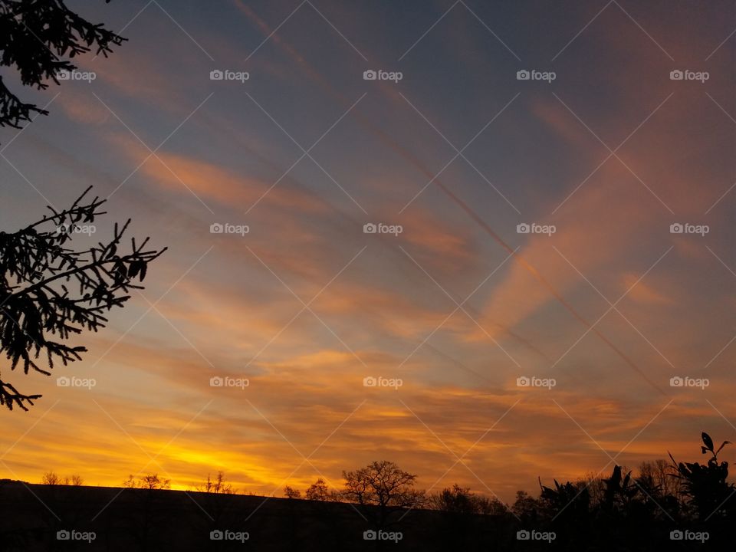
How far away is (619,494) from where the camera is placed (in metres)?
5.22

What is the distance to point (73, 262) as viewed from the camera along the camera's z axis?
904 cm

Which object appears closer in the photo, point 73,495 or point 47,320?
point 47,320

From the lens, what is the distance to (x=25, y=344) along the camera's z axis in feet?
28.7

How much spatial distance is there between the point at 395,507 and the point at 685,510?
71862 millimetres

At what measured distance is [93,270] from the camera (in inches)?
346

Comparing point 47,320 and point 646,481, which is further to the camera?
point 47,320

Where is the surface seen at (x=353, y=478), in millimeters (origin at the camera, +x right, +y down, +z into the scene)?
(-1500, 20346, 69188)

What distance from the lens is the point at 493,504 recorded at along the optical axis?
6044 centimetres

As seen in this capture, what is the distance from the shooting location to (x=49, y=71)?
34.1ft

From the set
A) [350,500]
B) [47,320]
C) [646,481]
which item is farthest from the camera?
[350,500]

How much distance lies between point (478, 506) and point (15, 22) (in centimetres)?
6716

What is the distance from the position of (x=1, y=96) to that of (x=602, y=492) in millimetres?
9691

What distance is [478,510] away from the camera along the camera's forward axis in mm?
67688

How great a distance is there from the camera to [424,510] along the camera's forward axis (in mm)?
76000

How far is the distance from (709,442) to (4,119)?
998 centimetres

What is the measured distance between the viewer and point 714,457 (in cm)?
580

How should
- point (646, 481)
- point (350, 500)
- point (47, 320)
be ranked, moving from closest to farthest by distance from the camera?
point (646, 481) < point (47, 320) < point (350, 500)

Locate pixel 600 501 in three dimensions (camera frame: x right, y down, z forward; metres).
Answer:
(1.75, 1.69, 5.18)

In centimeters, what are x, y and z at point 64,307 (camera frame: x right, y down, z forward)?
(-383, 40, 870)

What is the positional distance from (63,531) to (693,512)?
1285cm

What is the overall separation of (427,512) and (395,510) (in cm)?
410
